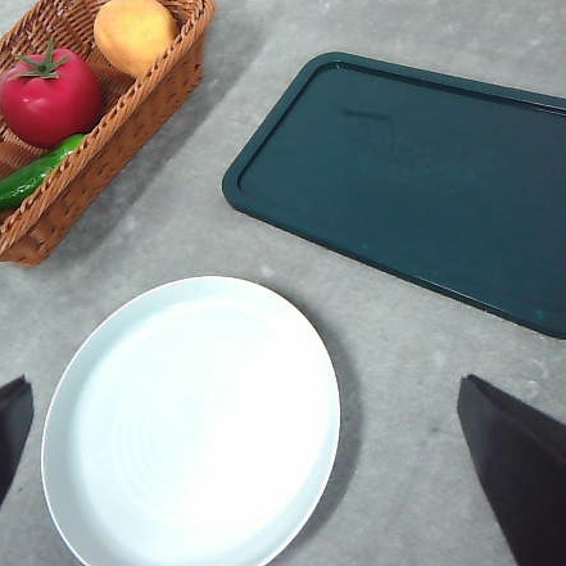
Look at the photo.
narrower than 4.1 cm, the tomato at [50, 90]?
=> No.
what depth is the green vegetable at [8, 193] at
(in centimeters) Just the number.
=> 45.9
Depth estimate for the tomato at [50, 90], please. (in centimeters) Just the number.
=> 45.7
